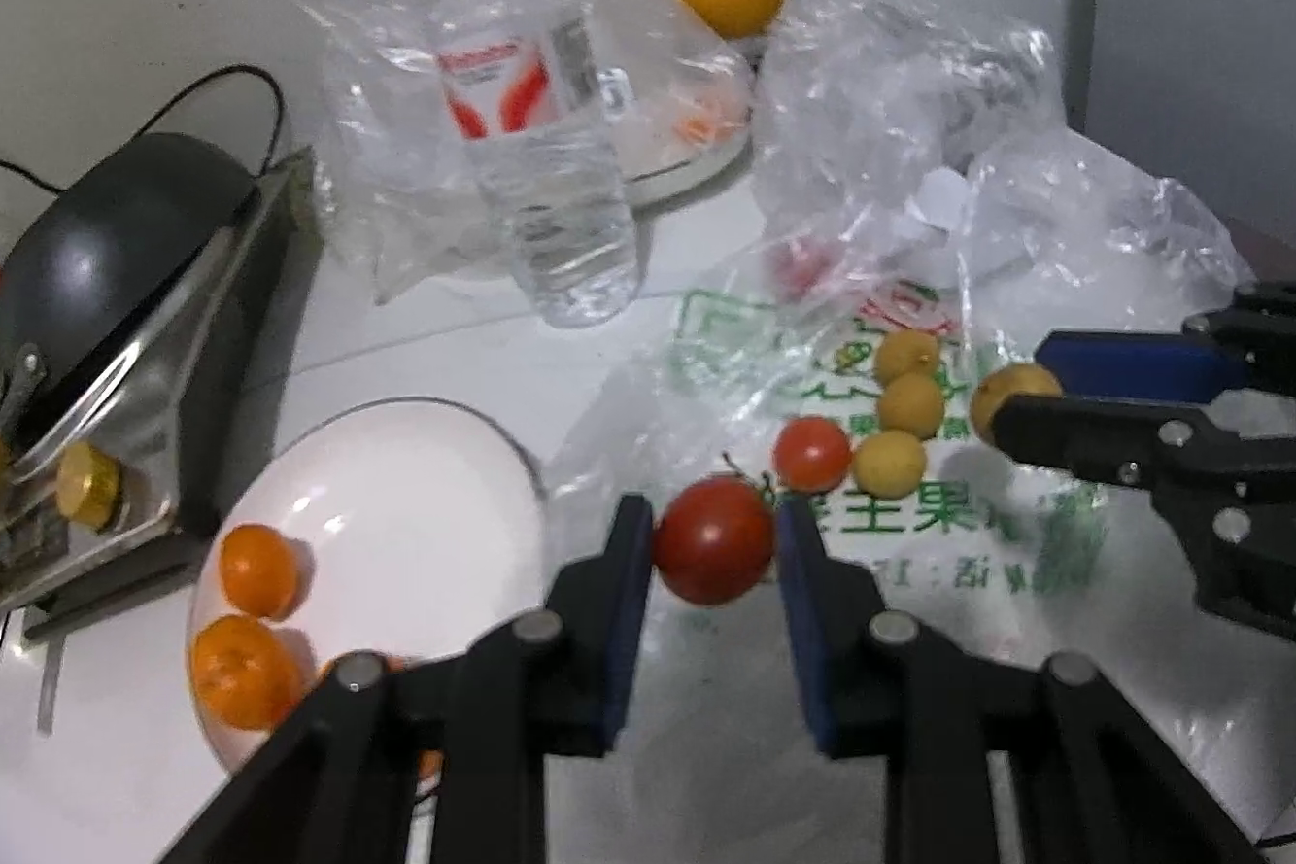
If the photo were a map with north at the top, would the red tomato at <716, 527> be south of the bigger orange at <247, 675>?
No.
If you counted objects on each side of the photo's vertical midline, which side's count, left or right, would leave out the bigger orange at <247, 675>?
Right.
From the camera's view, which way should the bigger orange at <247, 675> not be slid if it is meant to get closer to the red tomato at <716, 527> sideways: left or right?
Left.
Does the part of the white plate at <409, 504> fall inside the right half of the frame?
No.
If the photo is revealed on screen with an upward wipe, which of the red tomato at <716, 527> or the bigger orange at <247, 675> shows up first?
The bigger orange.
